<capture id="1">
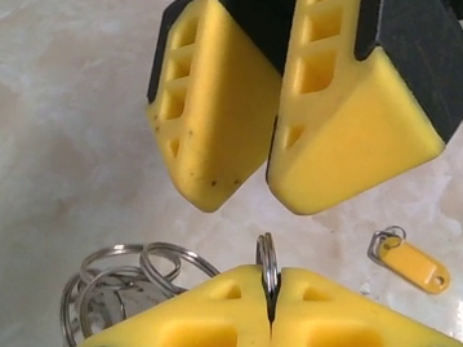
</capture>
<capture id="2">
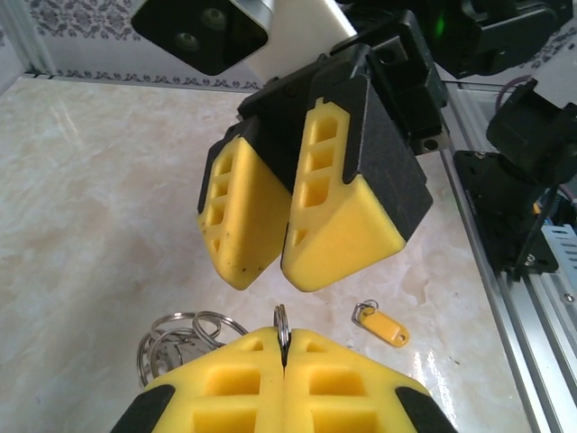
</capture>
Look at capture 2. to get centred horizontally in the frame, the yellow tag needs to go left.
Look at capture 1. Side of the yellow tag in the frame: right.
